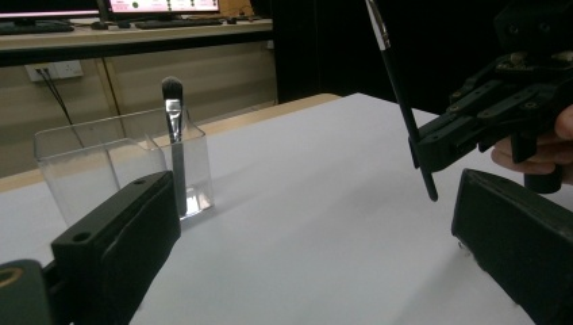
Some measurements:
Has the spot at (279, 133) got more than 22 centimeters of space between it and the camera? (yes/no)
yes
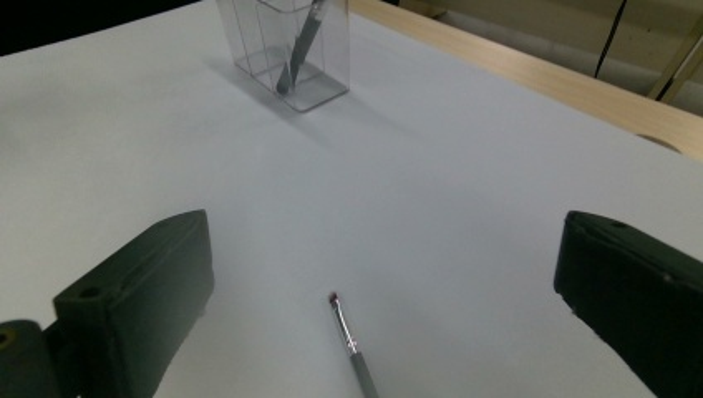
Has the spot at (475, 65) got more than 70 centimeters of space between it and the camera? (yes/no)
no
